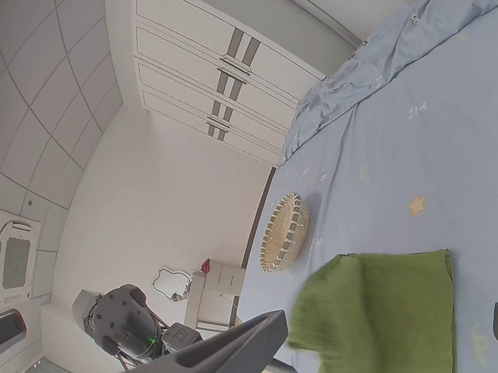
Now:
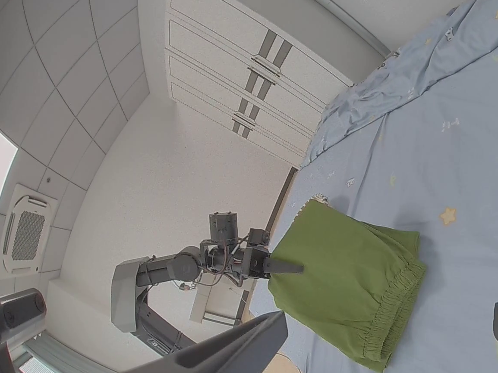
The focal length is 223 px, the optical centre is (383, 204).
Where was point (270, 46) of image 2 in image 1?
[238, 45]
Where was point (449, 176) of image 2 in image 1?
[417, 163]
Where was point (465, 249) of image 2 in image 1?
[436, 239]
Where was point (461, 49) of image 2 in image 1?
[427, 32]
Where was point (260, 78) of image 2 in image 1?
[230, 78]
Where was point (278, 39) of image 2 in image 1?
[245, 37]
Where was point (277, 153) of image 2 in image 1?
[255, 154]
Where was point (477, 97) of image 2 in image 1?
[444, 79]
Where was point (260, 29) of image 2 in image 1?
[226, 29]
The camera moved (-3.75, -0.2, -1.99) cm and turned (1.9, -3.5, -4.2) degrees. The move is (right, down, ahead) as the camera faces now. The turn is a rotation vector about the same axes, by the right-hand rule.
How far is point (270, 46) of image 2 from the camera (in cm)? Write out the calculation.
Match in image 1: (238, 45)
Lens distortion: too large to triangulate
Estimated depth ≈ 116.4 cm
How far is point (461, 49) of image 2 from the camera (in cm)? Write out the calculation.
Match in image 1: (427, 32)
Lens distortion: too large to triangulate
Estimated depth ≈ 55.4 cm
